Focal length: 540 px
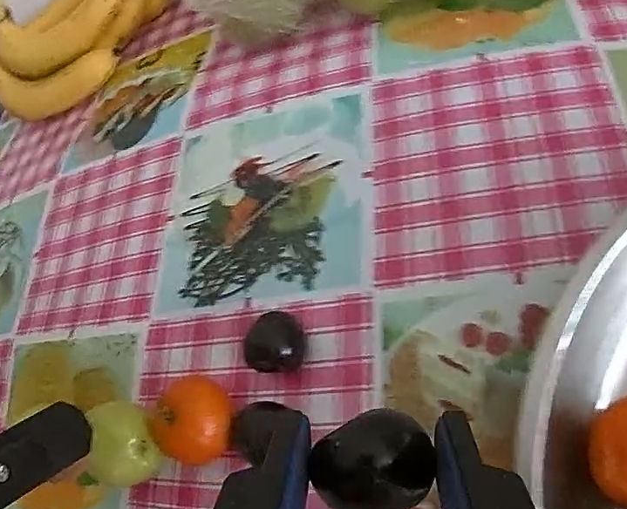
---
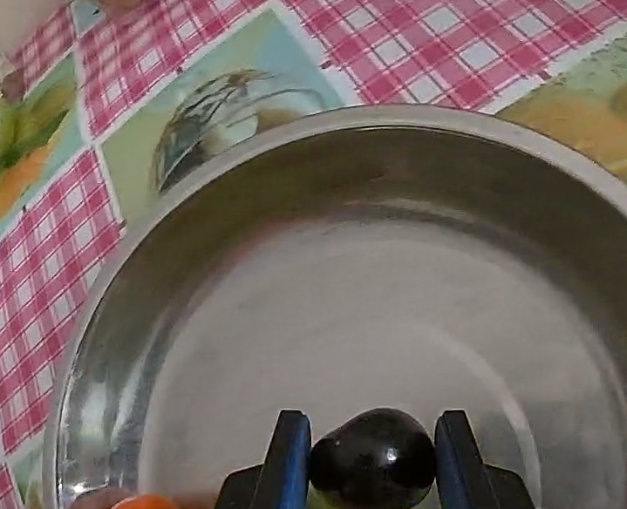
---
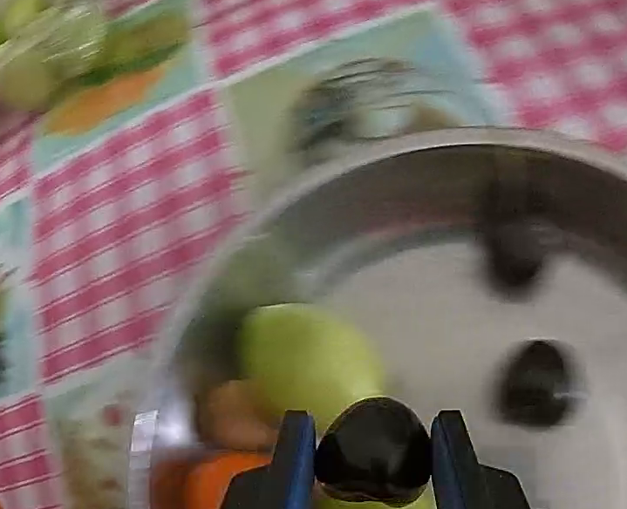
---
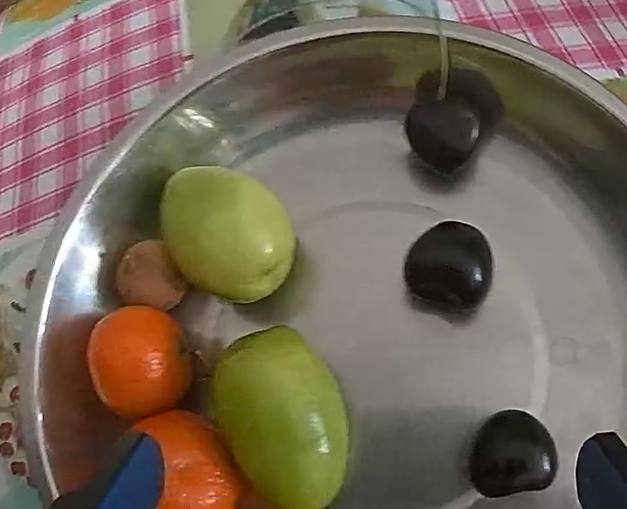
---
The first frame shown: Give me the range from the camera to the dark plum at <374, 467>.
About 101 mm
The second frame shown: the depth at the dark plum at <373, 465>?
About 100 mm
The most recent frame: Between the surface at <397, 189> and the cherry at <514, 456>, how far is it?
About 99 mm
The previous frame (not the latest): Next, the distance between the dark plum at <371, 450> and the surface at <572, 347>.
About 99 mm
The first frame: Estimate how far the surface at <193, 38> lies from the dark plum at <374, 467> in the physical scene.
About 372 mm
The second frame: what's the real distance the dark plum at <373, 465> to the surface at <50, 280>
About 211 mm
